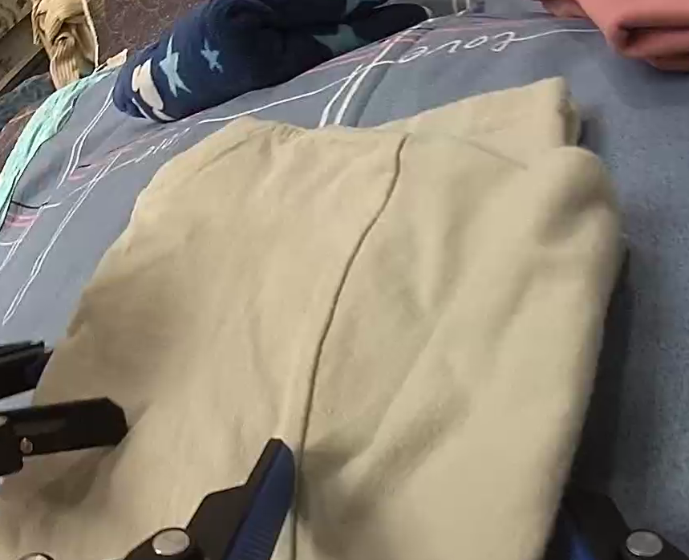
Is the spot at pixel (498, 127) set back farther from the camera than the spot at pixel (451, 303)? Yes.
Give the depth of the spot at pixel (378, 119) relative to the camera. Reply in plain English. The spot at pixel (378, 119) is at a depth of 22.8 cm.
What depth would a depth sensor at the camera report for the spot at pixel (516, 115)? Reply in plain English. The estimated depth of the spot at pixel (516, 115) from the camera is 15.9 cm.
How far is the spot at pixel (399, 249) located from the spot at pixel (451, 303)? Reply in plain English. The distance separating the spot at pixel (399, 249) and the spot at pixel (451, 303) is roughly 2.8 cm.
